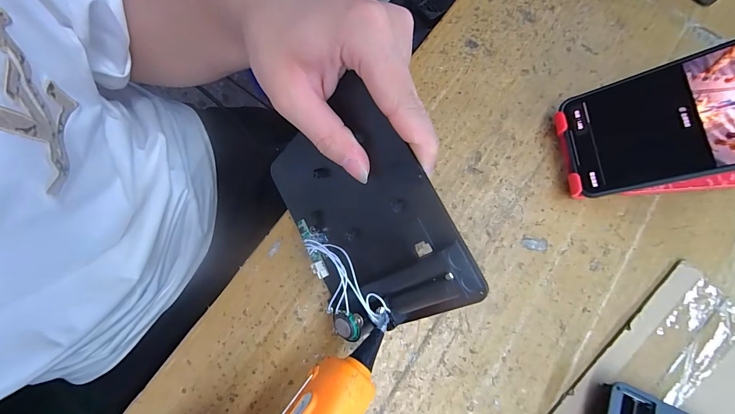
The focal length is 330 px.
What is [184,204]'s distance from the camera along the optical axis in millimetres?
334

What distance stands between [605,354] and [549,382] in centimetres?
4.4

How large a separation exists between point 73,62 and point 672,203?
436 mm

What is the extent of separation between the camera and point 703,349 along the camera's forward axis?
23.0 centimetres

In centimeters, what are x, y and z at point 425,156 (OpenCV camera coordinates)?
(2.8, -2.4, 16.0)

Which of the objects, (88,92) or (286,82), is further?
(88,92)

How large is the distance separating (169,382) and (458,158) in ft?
0.84

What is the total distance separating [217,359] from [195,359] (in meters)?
0.01

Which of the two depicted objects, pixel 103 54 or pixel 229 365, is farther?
pixel 103 54

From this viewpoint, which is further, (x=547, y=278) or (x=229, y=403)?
(x=547, y=278)

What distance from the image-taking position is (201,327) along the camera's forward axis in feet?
0.75

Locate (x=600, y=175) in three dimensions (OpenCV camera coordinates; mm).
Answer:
(163, -22, 233)

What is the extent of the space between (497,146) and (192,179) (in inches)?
11.77

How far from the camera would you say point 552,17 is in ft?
0.97

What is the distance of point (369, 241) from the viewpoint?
201 millimetres

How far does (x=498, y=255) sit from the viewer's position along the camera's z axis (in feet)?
0.81

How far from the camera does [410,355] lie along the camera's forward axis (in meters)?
0.23

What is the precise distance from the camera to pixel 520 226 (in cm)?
25.0

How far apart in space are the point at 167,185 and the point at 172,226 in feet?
0.13

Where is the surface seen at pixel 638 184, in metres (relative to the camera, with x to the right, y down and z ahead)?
(0.179, -0.015, 0.220)

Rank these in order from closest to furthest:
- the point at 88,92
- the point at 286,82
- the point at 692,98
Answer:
1. the point at 286,82
2. the point at 692,98
3. the point at 88,92

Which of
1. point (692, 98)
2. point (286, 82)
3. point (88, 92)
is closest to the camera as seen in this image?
point (286, 82)

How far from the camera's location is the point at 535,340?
23.2 centimetres
